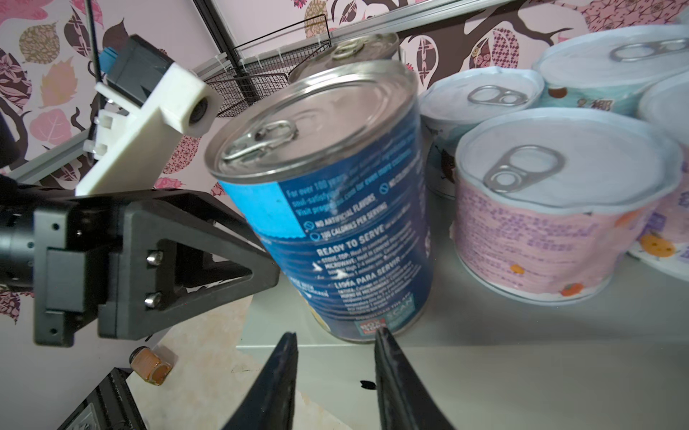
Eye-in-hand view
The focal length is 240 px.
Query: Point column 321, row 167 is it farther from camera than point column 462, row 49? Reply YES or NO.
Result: NO
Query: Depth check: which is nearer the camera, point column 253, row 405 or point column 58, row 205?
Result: Point column 253, row 405 sits closer.
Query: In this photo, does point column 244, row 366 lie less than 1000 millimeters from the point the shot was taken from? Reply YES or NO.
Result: YES
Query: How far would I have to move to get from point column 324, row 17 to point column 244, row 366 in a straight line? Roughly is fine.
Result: The distance is about 720 millimeters.
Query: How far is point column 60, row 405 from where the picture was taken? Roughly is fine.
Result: 558 millimeters or so.
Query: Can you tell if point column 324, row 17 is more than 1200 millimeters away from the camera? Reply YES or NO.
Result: NO
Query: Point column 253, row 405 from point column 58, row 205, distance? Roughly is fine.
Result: roughly 121 millimeters
